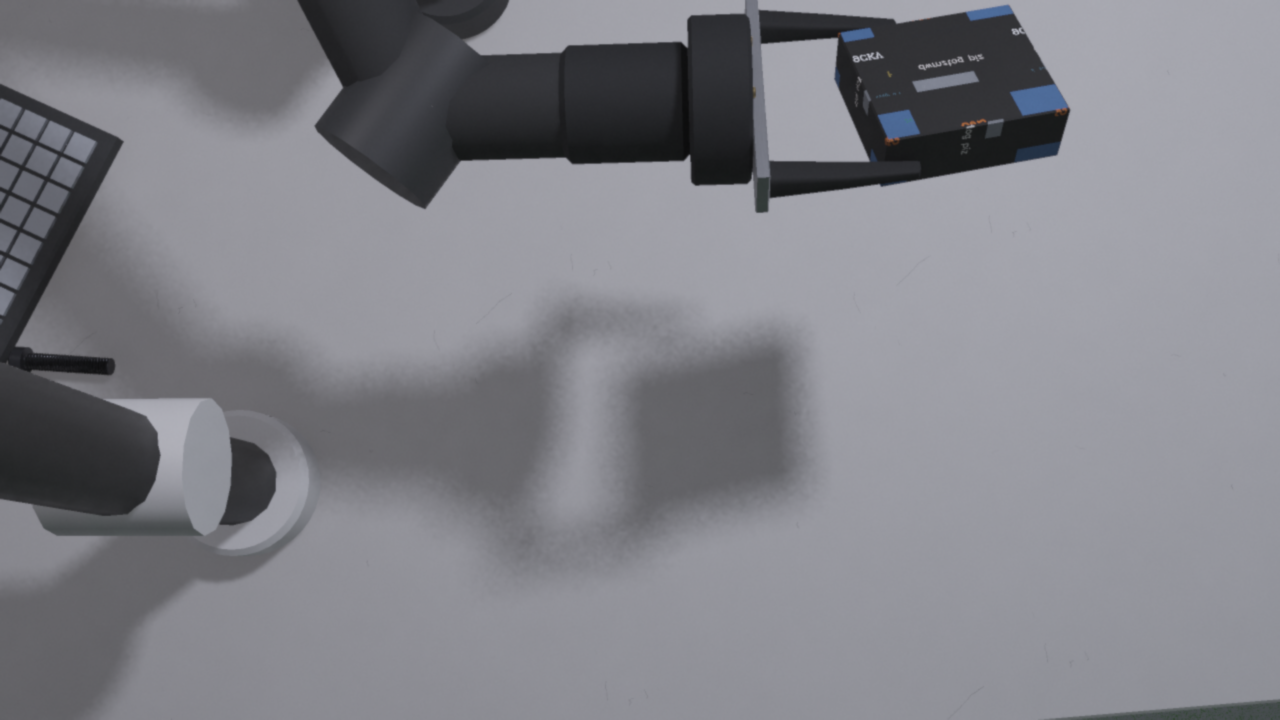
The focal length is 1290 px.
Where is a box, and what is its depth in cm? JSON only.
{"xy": [950, 92], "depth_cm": 56.6}
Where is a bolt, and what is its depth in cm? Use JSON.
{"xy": [59, 362], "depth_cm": 84.6}
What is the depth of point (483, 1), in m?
0.852
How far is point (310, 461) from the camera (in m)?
0.825
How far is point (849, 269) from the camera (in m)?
0.854
